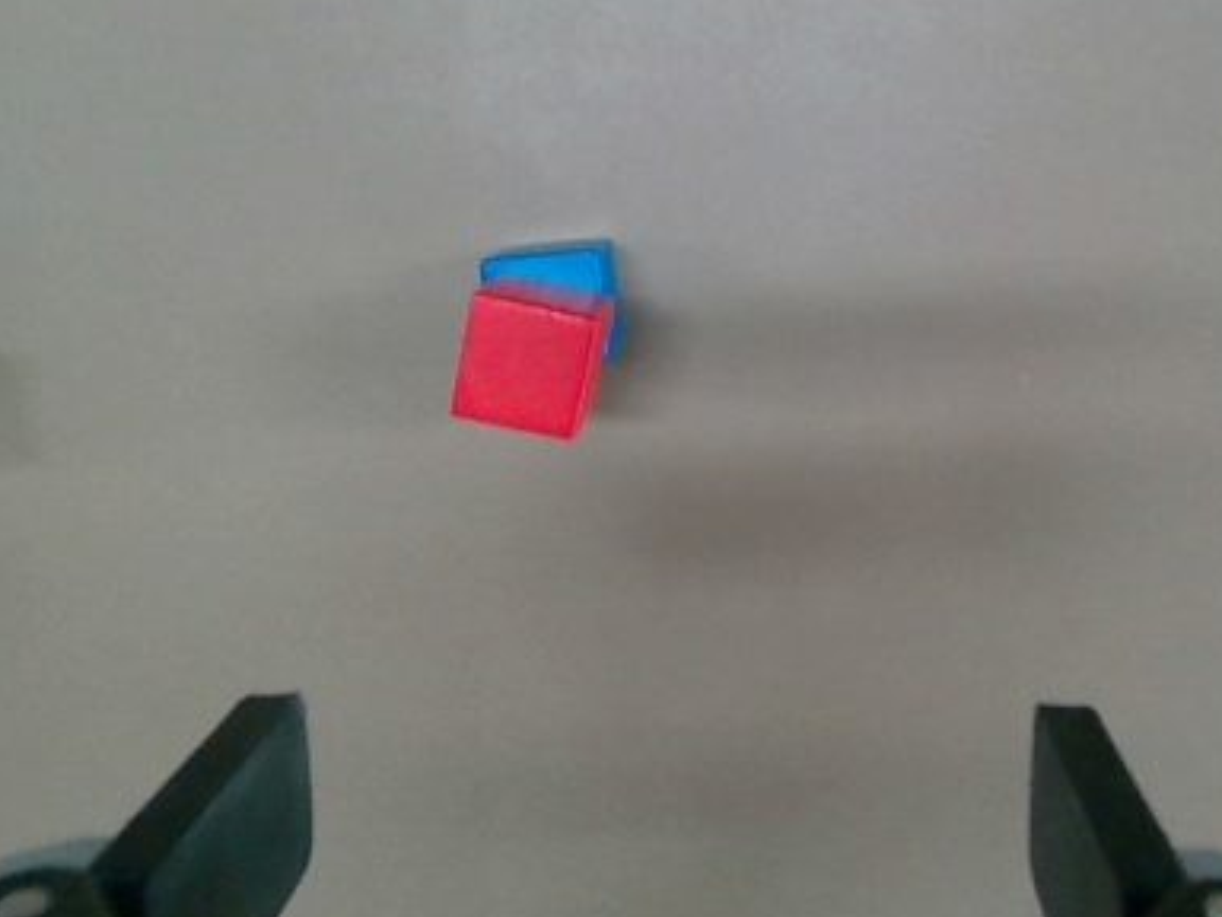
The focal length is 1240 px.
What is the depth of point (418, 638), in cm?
57.9
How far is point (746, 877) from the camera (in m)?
0.59
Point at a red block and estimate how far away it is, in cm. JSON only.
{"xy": [533, 358], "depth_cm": 46.1}
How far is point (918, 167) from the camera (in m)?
0.55
